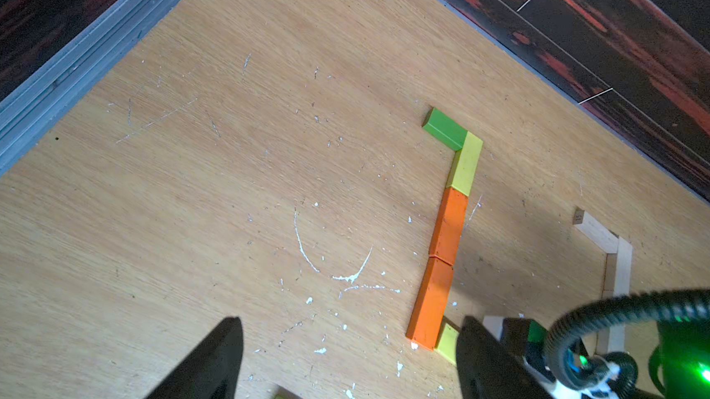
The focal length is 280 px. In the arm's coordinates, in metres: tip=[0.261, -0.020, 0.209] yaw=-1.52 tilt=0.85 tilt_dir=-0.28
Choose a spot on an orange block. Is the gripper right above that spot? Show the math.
Orange block: at (437, 280)
Where the gripper would land: (272, 292)
Error right in the picture ≈ 0.186 m
Error up in the picture ≈ 0.010 m
Picture right, in the arm's axes = (cos(yaw), sin(yaw)) = (cos(-1.52), sin(-1.52)) = (0.051, -0.999)
Picture up, in the arm's axes = (-sin(yaw), cos(yaw)) = (0.999, 0.051)
Move = error right · picture right + error up · picture up = 0.186 · (0.051, -0.999) + 0.010 · (0.999, 0.051) = (0.019, -0.185) m
Goal = tip + move = (0.261, -0.020) + (0.019, -0.185) = (0.280, -0.205) m
Length of the move = √(0.019² + (-0.185)²) = 0.186 m
Lined up (within 0.02 m)? 0.186 ≥ 0.02, so no
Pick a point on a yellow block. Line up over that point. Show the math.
Yellow block: at (448, 335)
Where the gripper would land: (272, 292)
Error right in the picture ≈ 0.198 m
Error up in the picture ≈ -0.046 m
Picture right, in the arm's axes = (cos(yaw), sin(yaw)) = (cos(-1.52), sin(-1.52)) = (0.051, -0.999)
Picture up, in the arm's axes = (-sin(yaw), cos(yaw)) = (0.999, 0.051)
Move = error right · picture right + error up · picture up = 0.198 · (0.051, -0.999) + (-0.046) · (0.999, 0.051) = (-0.036, -0.200) m
Goal = tip + move = (0.261, -0.020) + (-0.036, -0.200) = (0.225, -0.220) m
Length of the move = √((-0.036)² + (-0.200)²) = 0.203 m
Already lined up (within 0.02 m)? 0.203 ≥ 0.02, so no
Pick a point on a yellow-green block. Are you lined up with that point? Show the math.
Yellow-green block: at (464, 162)
Where the gripper would land: (272, 292)
Error right in the picture ≈ 0.247 m
Error up in the picture ≈ 0.152 m
Picture right, in the arm's axes = (cos(yaw), sin(yaw)) = (cos(-1.52), sin(-1.52)) = (0.051, -0.999)
Picture up, in the arm's axes = (-sin(yaw), cos(yaw)) = (0.999, 0.051)
Move = error right · picture right + error up · picture up = 0.247 · (0.051, -0.999) + 0.152 · (0.999, 0.051) = (0.164, -0.239) m
Goal = tip + move = (0.261, -0.020) + (0.164, -0.239) = (0.425, -0.259) m
Length of the move = √(0.164² + (-0.239)²) = 0.290 m
Lined up (within 0.02 m)? 0.290 ≥ 0.02, so no
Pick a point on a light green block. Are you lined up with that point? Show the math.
Light green block: at (445, 130)
Where the gripper would land: (272, 292)
Error right in the picture ≈ 0.220 m
Error up in the picture ≈ 0.193 m
Picture right, in the arm's axes = (cos(yaw), sin(yaw)) = (cos(-1.52), sin(-1.52)) = (0.051, -0.999)
Picture up, in the arm's axes = (-sin(yaw), cos(yaw)) = (0.999, 0.051)
Move = error right · picture right + error up · picture up = 0.220 · (0.051, -0.999) + 0.193 · (0.999, 0.051) = (0.204, -0.210) m
Goal = tip + move = (0.261, -0.020) + (0.204, -0.210) = (0.465, -0.230) m
Length of the move = √(0.204² + (-0.210)²) = 0.293 m
Lined up (within 0.02 m)? 0.293 ≥ 0.02, so no
